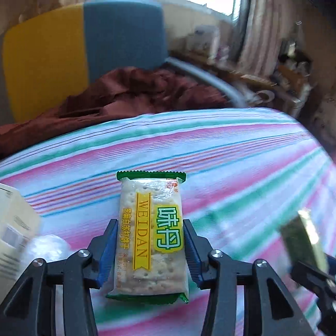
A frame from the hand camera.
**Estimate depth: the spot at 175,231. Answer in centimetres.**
Around 9.5 centimetres.

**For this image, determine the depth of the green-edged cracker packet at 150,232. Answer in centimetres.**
Around 9.2 centimetres.

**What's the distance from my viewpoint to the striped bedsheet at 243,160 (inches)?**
Around 7.8 inches.

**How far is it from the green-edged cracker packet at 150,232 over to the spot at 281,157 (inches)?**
Around 10.1 inches.

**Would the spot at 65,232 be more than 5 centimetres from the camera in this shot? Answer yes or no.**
Yes.

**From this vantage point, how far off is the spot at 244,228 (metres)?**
Around 0.134 metres.

